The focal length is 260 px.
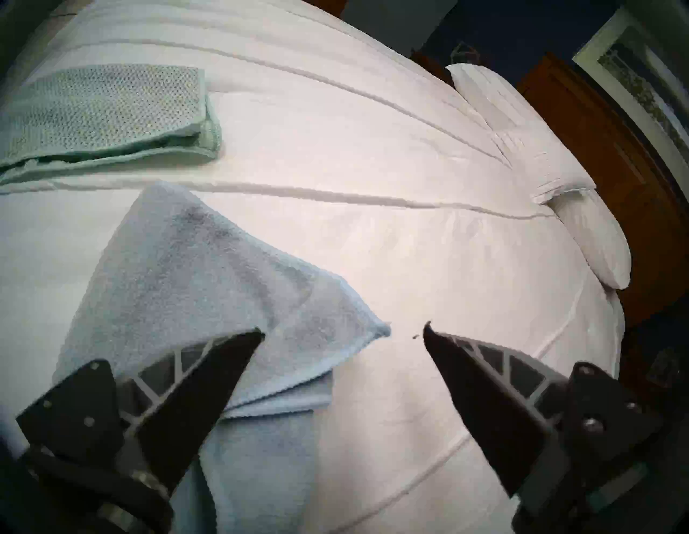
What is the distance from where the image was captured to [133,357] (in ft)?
0.305

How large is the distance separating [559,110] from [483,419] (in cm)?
199.4

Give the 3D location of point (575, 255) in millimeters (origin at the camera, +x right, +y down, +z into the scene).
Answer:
(703, -16, 686)

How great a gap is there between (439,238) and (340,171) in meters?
0.131

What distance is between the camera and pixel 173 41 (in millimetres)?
243

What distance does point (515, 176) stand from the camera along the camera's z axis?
0.757 m

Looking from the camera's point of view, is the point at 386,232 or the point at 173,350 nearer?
the point at 173,350

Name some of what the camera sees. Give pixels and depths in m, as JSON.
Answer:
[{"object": "light blue hand towel", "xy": [208, 269], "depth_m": 0.122}]

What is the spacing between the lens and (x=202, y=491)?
83 millimetres

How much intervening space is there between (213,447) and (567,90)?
2.103 metres

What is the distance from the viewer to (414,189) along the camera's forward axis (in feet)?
1.038

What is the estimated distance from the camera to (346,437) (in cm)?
13.1

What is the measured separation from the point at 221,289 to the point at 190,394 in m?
0.063

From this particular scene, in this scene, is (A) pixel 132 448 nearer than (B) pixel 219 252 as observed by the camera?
Yes

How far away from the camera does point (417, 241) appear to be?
259mm

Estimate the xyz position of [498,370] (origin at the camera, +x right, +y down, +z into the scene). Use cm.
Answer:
(4.6, 3.2, 7.1)

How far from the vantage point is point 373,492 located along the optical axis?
12.1 cm

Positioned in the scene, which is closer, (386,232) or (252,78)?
(386,232)
